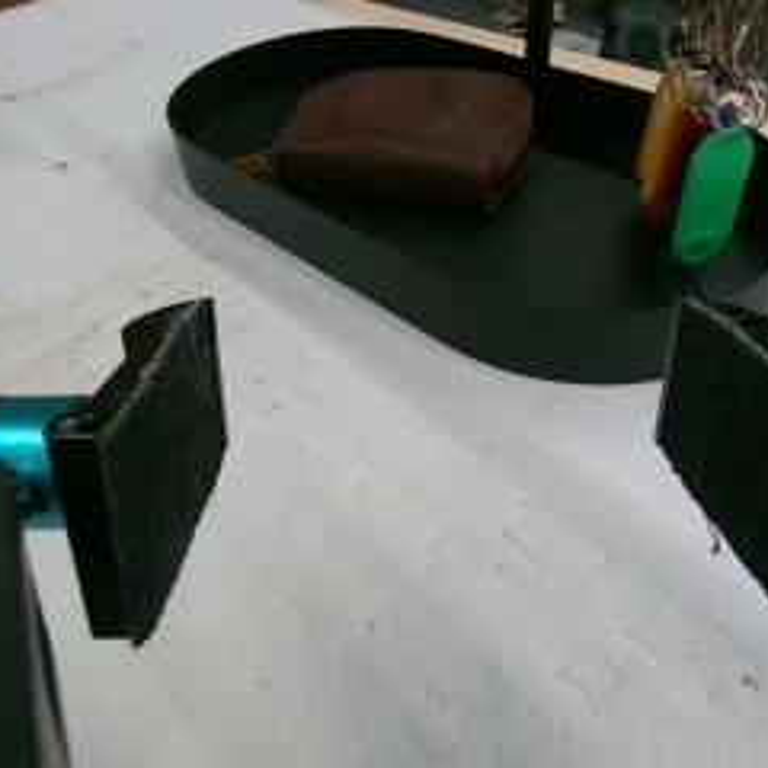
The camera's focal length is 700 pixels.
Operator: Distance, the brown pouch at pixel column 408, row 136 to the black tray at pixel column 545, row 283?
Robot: about 89 mm
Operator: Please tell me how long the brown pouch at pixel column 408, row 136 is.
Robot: about 107 mm
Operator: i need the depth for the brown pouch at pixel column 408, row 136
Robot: about 289 mm
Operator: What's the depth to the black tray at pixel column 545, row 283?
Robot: about 256 mm
